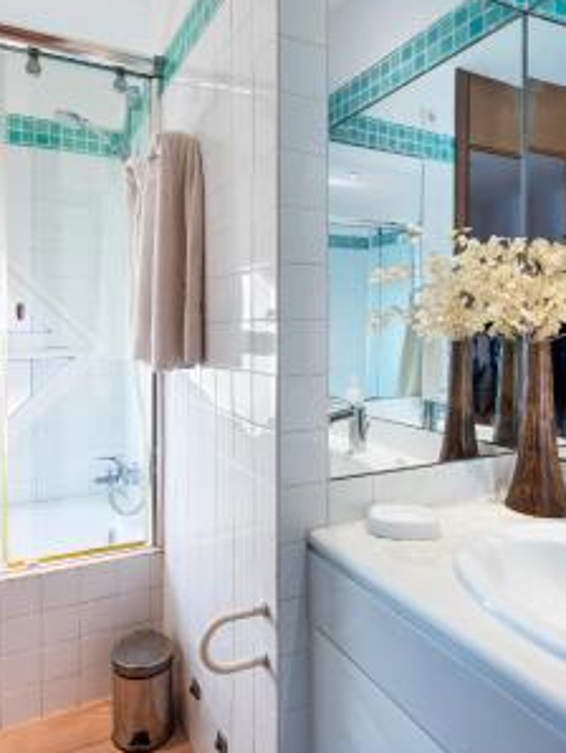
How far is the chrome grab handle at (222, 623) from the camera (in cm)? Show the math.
Endpoints: (197, 656), (269, 656)
True span ≈ 15.4 cm
Span in pixels = 269 − 197 = 72 px
Focal length ≈ 540 px
Distance from the camera = focal length × true span / span in pixels = 540 × 15.4 / 72 = 115.5 cm
